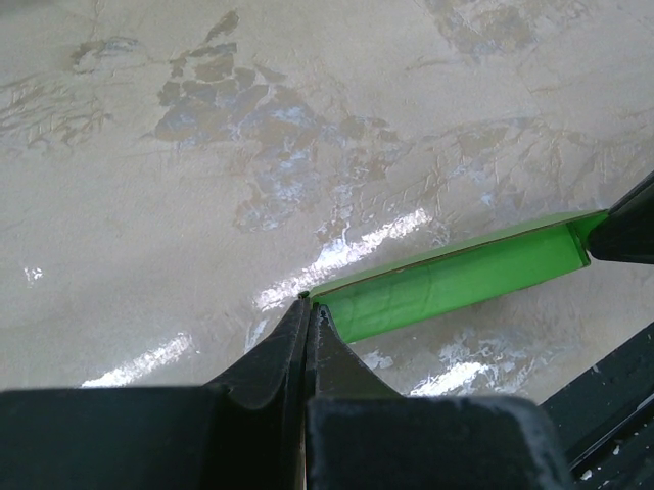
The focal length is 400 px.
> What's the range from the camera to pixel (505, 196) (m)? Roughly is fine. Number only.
0.27
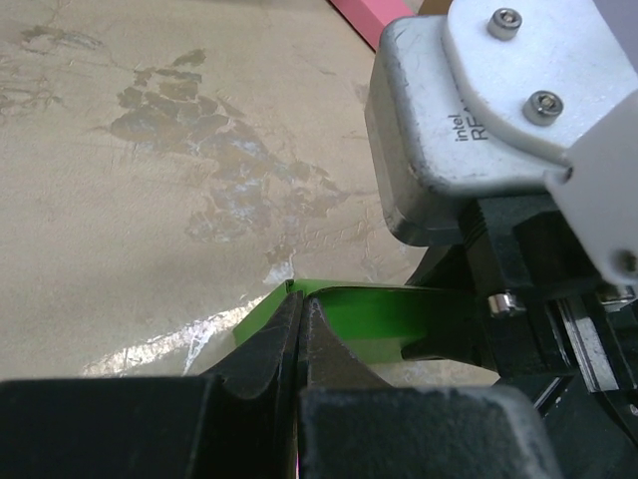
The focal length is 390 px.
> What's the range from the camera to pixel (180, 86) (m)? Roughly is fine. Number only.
0.29
